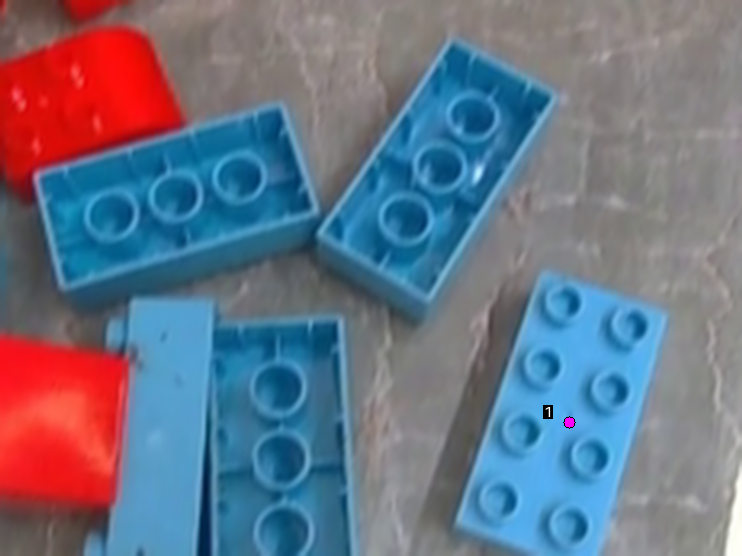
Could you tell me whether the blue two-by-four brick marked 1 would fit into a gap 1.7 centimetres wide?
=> nope
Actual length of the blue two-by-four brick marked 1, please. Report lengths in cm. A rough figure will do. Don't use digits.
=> six centimetres
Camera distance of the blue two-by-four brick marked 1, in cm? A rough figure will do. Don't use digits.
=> twenty-nine centimetres
